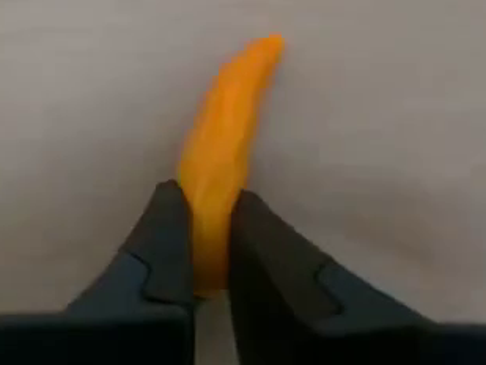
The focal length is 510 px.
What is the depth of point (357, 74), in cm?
10.6
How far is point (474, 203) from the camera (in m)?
0.105
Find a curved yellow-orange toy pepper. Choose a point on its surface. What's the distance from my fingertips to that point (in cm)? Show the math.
Where the fingertips would meet: at (221, 210), depth: about 10.9 cm
Curved yellow-orange toy pepper: at (219, 142), depth: about 9.5 cm
Ahead = object depth - fingertip depth = 9.5 - 10.9 = -1.4 cm
Right of the fingertips: about -0.2 cm
Down from the fingertips: about -1.5 cm
Total distance = sqrt(ahead^2 + right^2 + down^2) = sqrt((-1.4)^2 + (-0.2)^2 + (-1.5)^2) = 2.1 cm
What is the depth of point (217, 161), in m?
0.094
